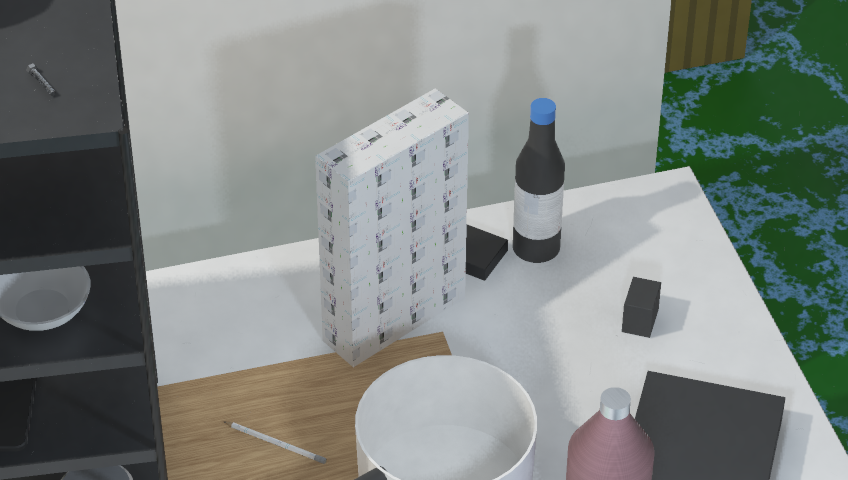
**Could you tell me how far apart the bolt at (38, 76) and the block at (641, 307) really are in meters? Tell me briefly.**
Measured point to point, the bolt at (38, 76) and the block at (641, 307) are 0.88m apart.

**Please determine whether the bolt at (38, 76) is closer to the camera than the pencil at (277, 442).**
Yes

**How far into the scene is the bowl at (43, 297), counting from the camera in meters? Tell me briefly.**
The bowl at (43, 297) sits 2.40m from the camera.

